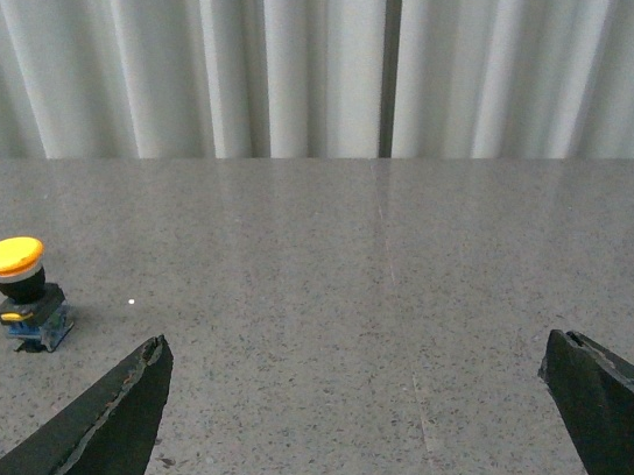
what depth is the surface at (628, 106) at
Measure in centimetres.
67.7cm
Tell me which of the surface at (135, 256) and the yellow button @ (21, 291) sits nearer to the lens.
the yellow button @ (21, 291)
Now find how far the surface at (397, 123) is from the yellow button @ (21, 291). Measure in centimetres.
53.4cm
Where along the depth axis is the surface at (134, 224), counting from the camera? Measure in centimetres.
50.0cm
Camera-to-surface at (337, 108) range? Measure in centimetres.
68.6cm
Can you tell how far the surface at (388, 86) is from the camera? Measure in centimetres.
67.4cm
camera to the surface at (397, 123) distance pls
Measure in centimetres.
68.4cm
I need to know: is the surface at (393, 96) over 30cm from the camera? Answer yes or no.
yes
